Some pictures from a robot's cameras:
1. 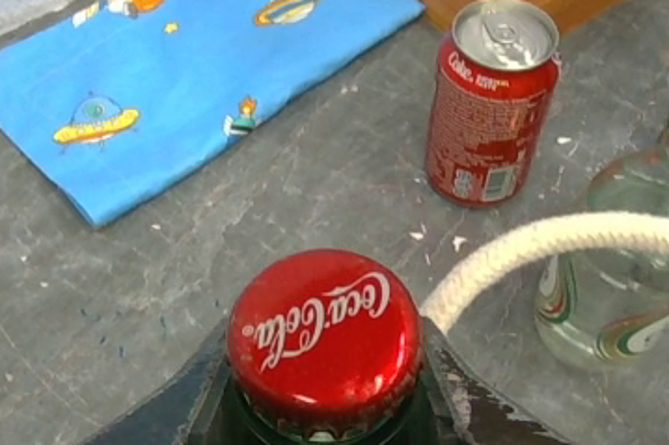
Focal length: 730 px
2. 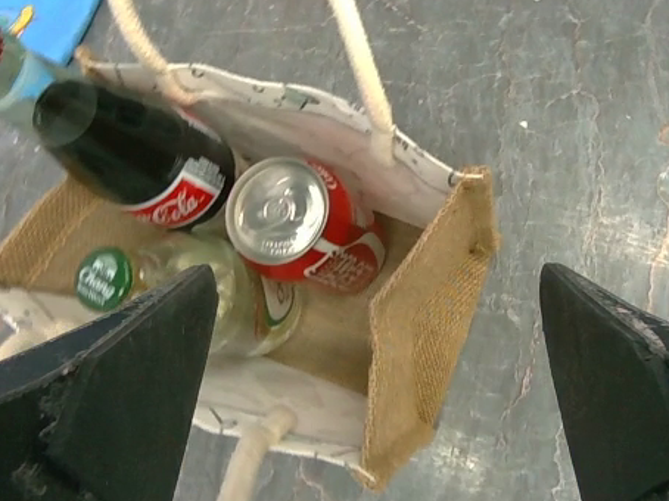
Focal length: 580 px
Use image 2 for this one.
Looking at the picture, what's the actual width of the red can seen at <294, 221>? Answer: approximately 6.0 cm
